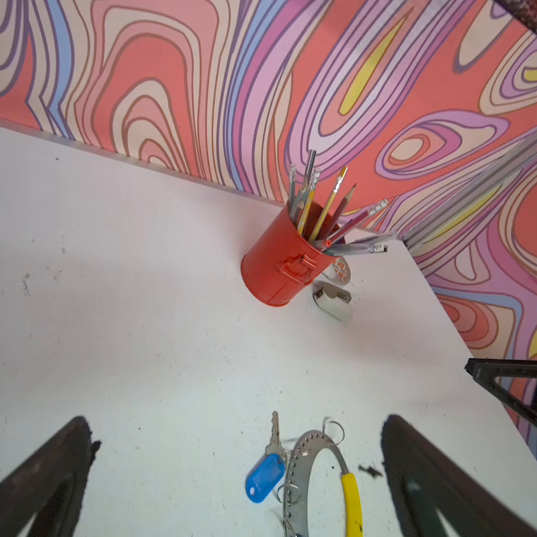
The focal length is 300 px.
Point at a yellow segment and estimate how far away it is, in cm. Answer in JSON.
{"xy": [354, 92], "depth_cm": 48.9}
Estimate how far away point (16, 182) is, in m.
0.338
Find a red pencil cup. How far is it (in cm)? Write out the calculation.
Location: (283, 263)
Opposite edges: (258, 239), (305, 286)
Size in the image = sqrt((305 - 258)^2 + (286 - 239)^2) = 66 px
True size ≈ 8.3 cm
Distance from the camera = focal length * true size / size in the image = 300 * 8.3 / 66 = 37.7 cm
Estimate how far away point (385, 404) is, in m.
0.431
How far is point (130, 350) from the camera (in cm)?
29.7
